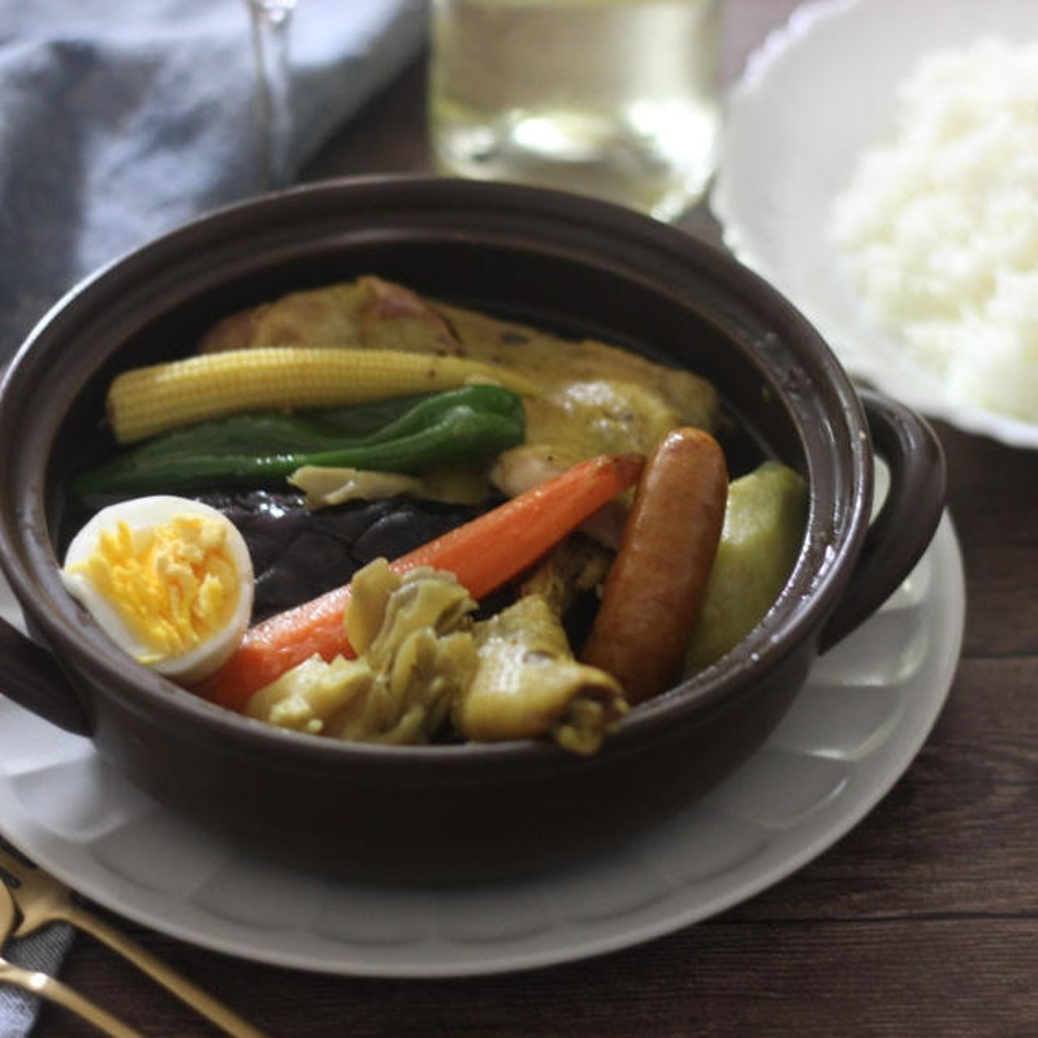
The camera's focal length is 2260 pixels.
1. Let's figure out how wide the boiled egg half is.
3.9 centimetres
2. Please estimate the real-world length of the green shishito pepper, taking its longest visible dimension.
10.2 centimetres
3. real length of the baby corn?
9.5 centimetres
